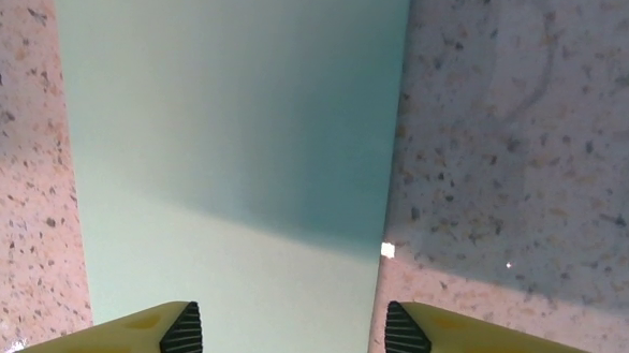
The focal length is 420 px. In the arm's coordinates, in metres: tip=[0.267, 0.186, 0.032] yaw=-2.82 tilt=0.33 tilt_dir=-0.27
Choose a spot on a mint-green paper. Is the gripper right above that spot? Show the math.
Mint-green paper: pixel (232, 35)
Spot straight below the gripper: (317, 267)
Offset right in the picture ≈ -0.022 m
Offset up in the picture ≈ 0.062 m
Picture right, in the arm's axes = (cos(yaw), sin(yaw)) = (cos(-2.82), sin(-2.82)) = (-0.949, -0.316)
Picture up, in the arm's axes = (-sin(yaw), cos(yaw)) = (0.316, -0.949)
Move = offset right × picture right + offset up × picture up = -0.022 × (-0.949, -0.316) + 0.062 × (0.316, -0.949) = (0.040, -0.052) m
New position = tip + move = (0.267, 0.186) + (0.040, -0.052) = (0.307, 0.134) m
Length of the move = √(0.040² + (-0.052)²) = 0.066 m
Lined up (within 0.02 m)? 0.066 ≥ 0.02, so no
